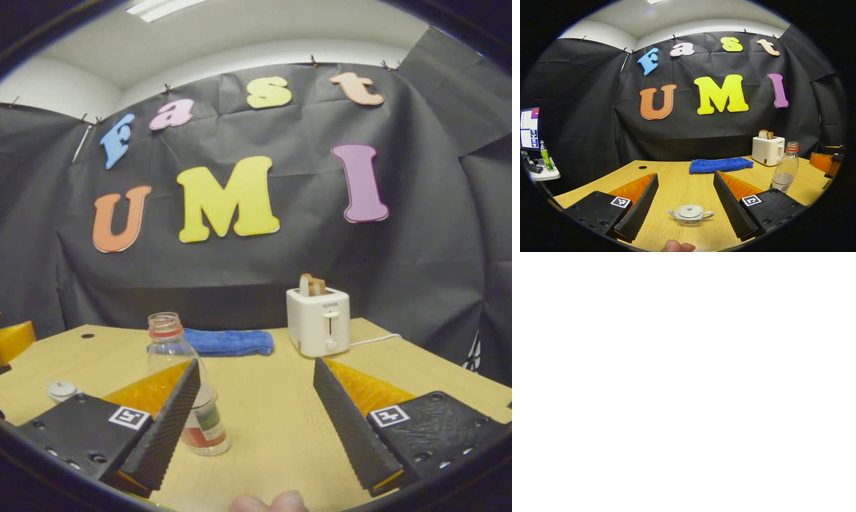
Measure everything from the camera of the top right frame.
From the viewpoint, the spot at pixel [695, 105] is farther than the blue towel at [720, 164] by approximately 19.1cm.
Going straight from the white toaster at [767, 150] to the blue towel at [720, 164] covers 26.0cm.
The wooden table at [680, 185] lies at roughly 38.4cm from the camera.
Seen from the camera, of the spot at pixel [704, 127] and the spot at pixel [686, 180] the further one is the spot at pixel [704, 127].
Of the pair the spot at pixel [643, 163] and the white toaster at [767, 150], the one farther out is the spot at pixel [643, 163].
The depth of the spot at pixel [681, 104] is 74.4cm.
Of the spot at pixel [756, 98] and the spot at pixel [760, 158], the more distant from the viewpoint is the spot at pixel [756, 98].
